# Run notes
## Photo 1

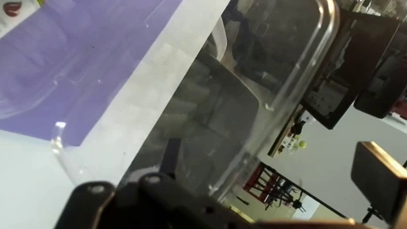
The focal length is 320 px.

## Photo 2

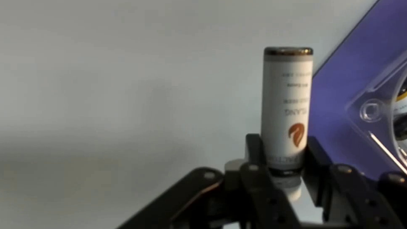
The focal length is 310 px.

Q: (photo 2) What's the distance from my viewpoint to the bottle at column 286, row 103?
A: 0.14m
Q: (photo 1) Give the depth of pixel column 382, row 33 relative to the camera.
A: 1.54m
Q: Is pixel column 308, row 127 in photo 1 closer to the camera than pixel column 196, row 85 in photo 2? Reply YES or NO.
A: NO
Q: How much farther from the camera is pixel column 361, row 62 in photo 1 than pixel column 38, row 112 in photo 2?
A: 1.39m
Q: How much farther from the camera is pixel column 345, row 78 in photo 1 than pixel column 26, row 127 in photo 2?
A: 1.49m
